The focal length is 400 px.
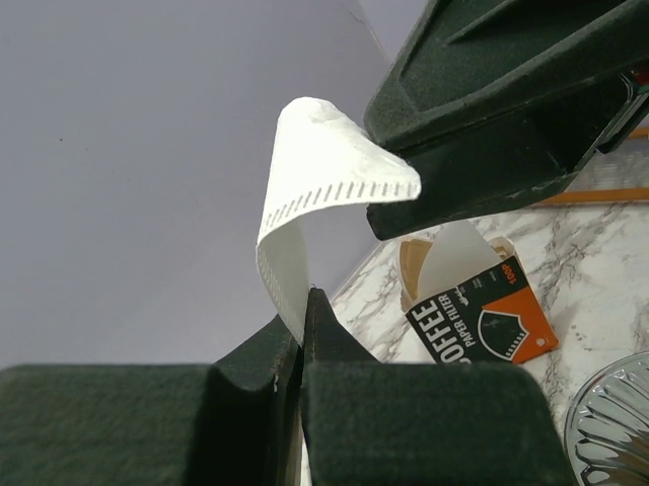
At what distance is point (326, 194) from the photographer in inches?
2.94

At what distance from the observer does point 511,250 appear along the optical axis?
42.4cm

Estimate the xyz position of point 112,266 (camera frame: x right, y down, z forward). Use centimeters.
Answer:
(-31.9, 2.8, 58.4)

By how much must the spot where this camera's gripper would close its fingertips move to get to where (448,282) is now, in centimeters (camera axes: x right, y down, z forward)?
(13.7, 1.9, 27.9)

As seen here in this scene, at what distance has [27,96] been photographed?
50.7 cm

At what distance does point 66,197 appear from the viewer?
0.54 meters

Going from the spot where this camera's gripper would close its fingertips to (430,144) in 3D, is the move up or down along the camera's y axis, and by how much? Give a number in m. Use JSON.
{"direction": "up", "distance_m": 0.046}

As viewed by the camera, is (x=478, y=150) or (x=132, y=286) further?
(x=132, y=286)

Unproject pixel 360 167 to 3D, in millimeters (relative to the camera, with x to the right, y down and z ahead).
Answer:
(6, -16, 78)

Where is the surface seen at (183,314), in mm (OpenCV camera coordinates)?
(-238, 109, 651)

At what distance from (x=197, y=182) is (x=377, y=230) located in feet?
1.87

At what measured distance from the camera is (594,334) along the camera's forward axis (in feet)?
1.45

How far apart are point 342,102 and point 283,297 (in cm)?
78.0

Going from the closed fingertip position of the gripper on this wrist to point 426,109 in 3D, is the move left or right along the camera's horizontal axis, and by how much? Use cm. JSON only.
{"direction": "right", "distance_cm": 3.1}

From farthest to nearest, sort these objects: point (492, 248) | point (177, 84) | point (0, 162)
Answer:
point (177, 84)
point (0, 162)
point (492, 248)

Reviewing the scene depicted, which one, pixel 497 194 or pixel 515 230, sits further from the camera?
pixel 515 230

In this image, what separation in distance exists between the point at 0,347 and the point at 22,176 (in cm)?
22.6

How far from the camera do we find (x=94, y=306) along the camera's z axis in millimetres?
574

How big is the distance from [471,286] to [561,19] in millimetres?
351

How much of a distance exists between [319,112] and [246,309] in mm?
641

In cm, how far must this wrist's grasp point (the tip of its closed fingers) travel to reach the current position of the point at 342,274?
69.8

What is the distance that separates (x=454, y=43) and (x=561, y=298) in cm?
49.5

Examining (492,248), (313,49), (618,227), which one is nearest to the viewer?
(492,248)

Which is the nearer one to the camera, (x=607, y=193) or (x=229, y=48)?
(x=607, y=193)

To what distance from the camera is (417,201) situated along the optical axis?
14.1 cm

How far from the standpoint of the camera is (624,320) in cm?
43.5

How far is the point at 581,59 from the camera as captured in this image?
3.63 inches
